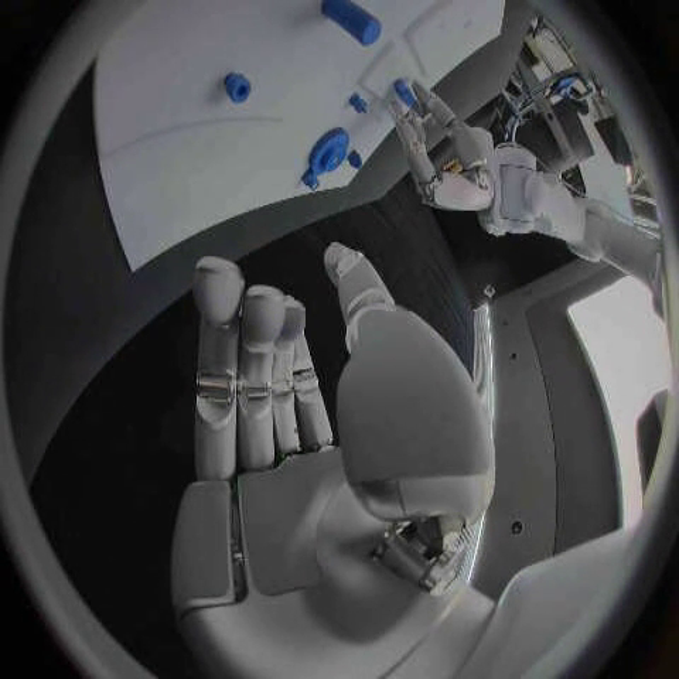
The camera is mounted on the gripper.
The camera is separated from point <174, 293> by 0.21m.
Point <420, 272> and point <180, 201> are 1.68m apart.
Comparing point <399, 208> with point <453, 304>, the object at greater depth is point <453, 304>.
In this image, the depth of point <360, 201> is roughly 0.56m.
The camera sees point <485, 317> at a depth of 2.16m.
